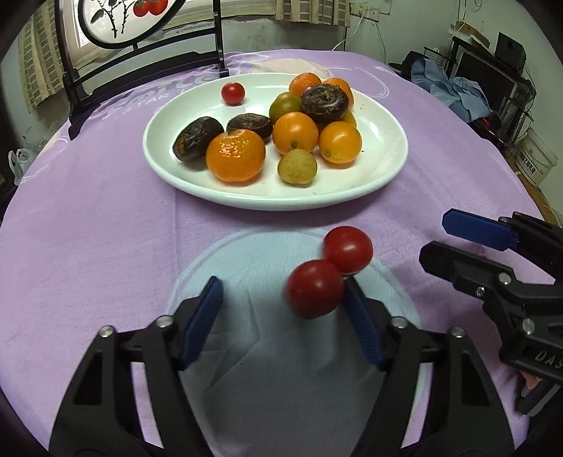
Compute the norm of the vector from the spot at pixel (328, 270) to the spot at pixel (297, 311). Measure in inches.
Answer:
Around 1.0 inches.
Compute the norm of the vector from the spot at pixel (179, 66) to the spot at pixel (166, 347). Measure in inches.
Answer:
Around 18.4 inches.
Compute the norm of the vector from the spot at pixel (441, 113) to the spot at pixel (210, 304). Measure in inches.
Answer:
Around 18.0 inches.
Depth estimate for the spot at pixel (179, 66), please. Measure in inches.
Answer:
Around 12.3 inches.
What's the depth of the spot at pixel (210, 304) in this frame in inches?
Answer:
Around 3.7 inches.
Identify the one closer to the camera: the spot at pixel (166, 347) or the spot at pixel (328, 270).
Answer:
The spot at pixel (166, 347).
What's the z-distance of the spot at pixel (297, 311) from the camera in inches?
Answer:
Around 4.1 inches.
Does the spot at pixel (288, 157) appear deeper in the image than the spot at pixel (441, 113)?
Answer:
No.
